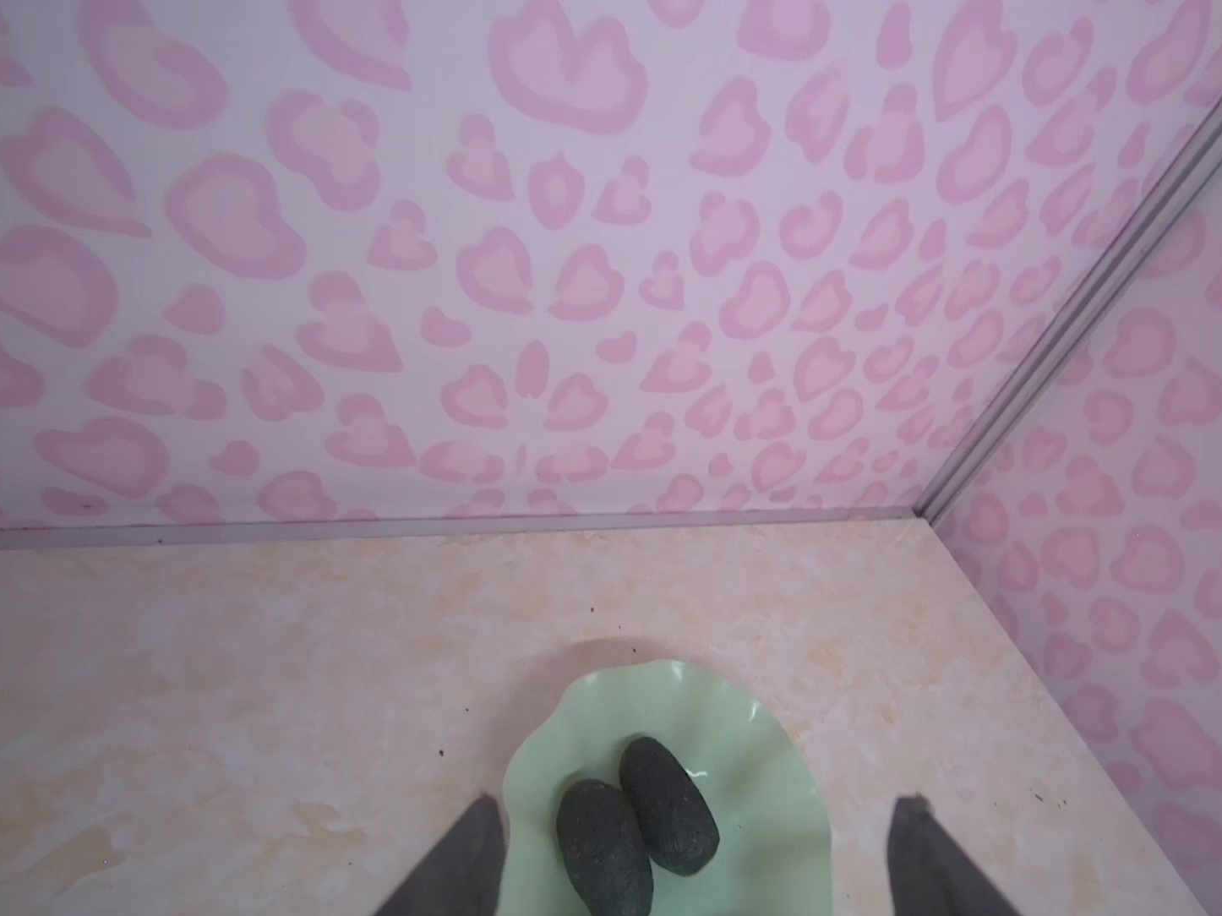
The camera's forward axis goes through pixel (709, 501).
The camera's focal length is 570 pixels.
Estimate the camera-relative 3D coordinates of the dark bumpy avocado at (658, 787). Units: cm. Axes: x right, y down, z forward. (-2.5, 18.6, 40.0)
